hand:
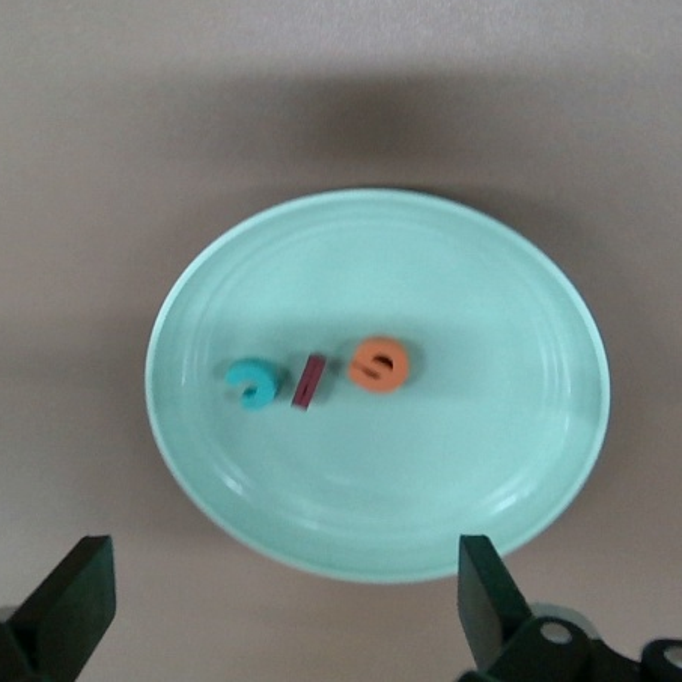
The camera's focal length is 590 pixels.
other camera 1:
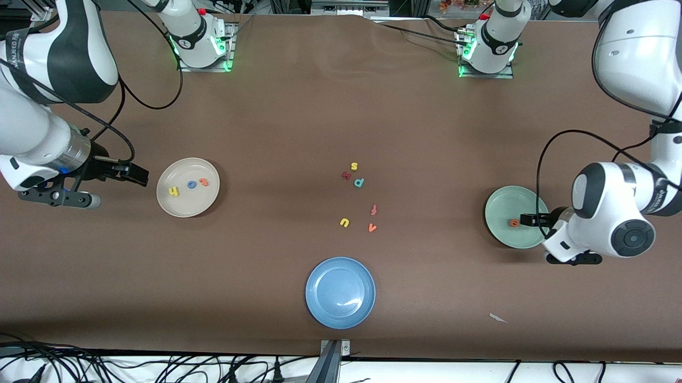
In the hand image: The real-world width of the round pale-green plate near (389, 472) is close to 8 inches.
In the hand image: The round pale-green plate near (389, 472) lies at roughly 11 inches from the camera.
